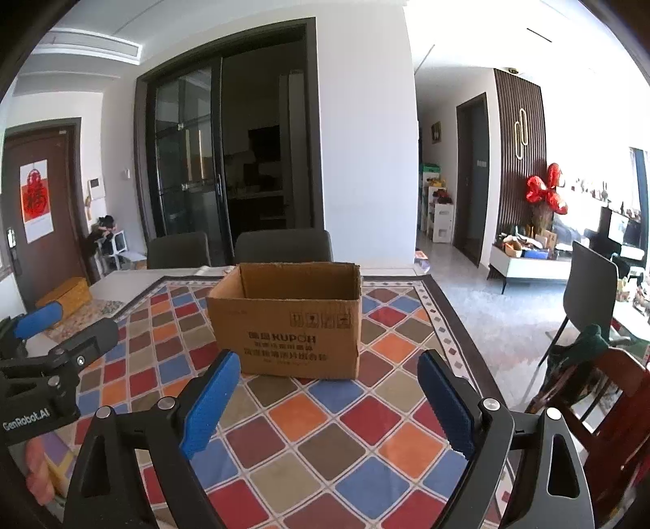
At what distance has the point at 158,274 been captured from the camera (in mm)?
858

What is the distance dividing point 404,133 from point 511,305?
5.672 feet

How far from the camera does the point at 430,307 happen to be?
581mm

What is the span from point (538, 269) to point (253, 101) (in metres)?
2.95

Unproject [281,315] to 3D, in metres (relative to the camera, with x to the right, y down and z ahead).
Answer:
(-0.064, 0.049, 0.336)

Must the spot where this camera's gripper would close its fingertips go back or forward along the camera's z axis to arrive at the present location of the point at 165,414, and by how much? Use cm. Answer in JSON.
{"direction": "back", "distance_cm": 6.7}

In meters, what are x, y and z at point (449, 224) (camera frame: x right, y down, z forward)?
(1.786, -0.815, 3.346)

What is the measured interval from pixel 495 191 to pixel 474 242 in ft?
3.10

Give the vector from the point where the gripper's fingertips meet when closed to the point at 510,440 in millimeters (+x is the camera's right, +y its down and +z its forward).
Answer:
(54, 13, -80)

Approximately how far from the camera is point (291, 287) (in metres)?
0.48

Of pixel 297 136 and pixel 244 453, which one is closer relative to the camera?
pixel 244 453

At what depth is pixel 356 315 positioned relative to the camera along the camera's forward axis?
1.072 ft

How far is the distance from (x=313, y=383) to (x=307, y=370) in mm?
28

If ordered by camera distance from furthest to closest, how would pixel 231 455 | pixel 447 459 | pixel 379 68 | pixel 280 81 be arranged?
pixel 280 81
pixel 379 68
pixel 231 455
pixel 447 459

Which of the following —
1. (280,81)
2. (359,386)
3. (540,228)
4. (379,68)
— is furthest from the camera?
(540,228)

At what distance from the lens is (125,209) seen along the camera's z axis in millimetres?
1604

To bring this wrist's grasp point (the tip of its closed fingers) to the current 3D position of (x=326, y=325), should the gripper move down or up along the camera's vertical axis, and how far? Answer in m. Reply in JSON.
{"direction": "down", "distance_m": 0.025}

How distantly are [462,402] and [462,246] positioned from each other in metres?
3.75

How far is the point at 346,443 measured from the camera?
0.918 ft

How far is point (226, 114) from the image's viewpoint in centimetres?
153.9

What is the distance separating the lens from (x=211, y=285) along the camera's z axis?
74.7 centimetres

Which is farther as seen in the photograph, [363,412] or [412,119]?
[412,119]

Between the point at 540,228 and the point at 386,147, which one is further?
the point at 540,228

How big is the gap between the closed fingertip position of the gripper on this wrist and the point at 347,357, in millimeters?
243

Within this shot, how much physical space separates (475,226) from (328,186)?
2372 mm

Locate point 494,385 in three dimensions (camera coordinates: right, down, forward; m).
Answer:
(0.281, 0.178, 0.329)

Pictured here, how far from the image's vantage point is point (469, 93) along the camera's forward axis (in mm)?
2078
